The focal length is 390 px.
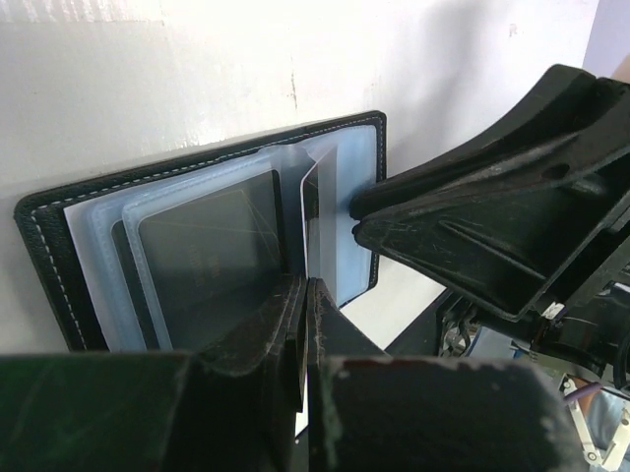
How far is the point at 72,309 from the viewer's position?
10.3cm

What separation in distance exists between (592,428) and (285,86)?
1491 mm

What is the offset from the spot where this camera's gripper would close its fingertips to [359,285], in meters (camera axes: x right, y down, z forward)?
(0.027, 0.009, 0.066)

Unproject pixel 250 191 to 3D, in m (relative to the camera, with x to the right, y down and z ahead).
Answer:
(-0.024, -0.017, 0.135)

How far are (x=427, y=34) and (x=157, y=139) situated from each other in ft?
0.514

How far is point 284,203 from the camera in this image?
0.490 ft

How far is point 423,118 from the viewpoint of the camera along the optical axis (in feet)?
0.727

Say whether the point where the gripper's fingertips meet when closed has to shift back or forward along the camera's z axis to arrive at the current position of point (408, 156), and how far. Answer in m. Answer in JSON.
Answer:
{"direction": "forward", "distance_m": 0.071}

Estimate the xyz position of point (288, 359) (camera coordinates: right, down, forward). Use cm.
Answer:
(-0.6, 2.4, 7.7)

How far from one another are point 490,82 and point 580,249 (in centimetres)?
17.9

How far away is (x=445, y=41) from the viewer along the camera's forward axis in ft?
0.705

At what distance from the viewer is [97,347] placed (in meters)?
0.111

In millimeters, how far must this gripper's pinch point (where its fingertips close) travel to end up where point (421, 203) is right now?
56

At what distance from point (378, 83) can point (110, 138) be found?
4.89 inches

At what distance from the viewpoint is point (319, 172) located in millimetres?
163

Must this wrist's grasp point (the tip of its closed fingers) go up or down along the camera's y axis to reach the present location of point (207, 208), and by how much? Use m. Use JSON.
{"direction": "up", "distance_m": 0.026}

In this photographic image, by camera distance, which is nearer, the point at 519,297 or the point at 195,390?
the point at 195,390

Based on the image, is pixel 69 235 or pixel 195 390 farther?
pixel 69 235

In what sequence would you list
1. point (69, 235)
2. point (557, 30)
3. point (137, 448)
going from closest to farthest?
point (137, 448) < point (69, 235) < point (557, 30)

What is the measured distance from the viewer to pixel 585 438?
1155mm

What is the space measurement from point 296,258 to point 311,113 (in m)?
0.059

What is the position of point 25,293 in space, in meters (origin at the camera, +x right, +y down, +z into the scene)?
(-0.076, 0.014, 0.099)

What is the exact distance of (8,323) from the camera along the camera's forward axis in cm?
9.8

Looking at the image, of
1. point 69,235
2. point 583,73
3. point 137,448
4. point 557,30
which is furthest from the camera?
point 557,30

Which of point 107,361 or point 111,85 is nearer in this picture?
point 107,361

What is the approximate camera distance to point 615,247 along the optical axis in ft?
0.489

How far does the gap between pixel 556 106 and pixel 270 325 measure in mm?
160
